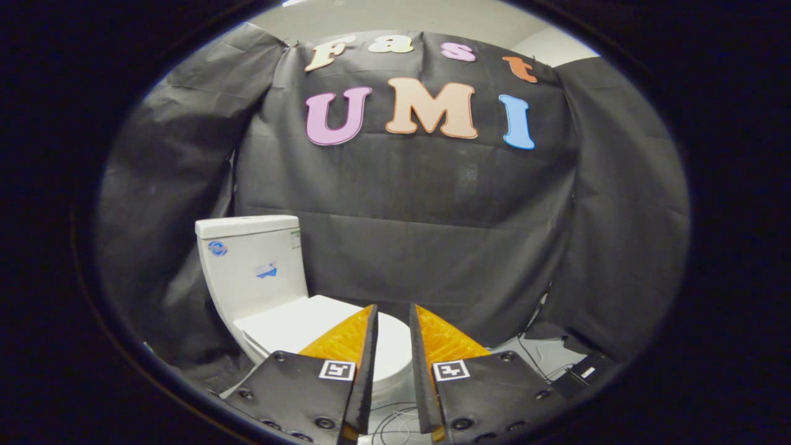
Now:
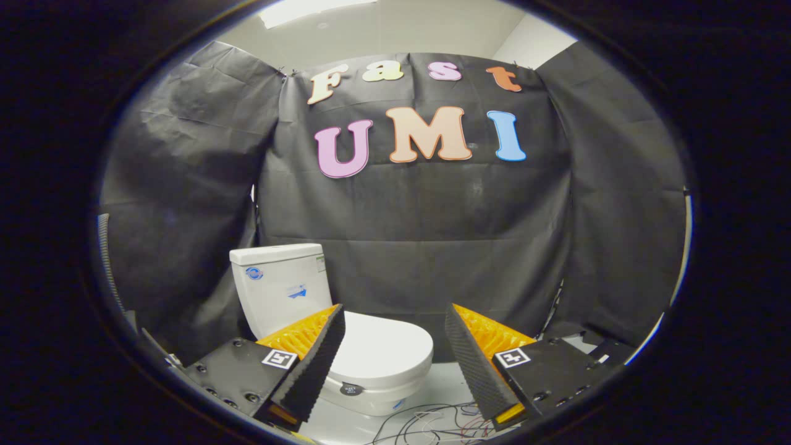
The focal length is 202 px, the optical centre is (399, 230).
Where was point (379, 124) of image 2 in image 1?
[379, 93]
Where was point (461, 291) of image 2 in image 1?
[448, 281]
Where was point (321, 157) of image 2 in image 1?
[309, 123]
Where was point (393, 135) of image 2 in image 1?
[393, 104]
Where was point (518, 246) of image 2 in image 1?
[513, 238]
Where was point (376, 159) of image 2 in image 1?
[370, 128]
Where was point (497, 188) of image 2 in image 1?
[500, 174]
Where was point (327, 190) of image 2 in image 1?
[312, 157]
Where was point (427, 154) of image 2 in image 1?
[429, 128]
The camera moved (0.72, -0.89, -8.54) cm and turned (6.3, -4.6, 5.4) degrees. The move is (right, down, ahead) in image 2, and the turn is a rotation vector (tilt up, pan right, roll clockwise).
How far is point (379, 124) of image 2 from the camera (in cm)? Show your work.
Same point in image 1: (379, 93)
Lens distortion: too large to triangulate
Estimated depth ~ 75.6 cm
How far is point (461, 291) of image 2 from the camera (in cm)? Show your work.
Same point in image 1: (448, 281)
Lens distortion: too large to triangulate
Estimated depth ~ 77.4 cm
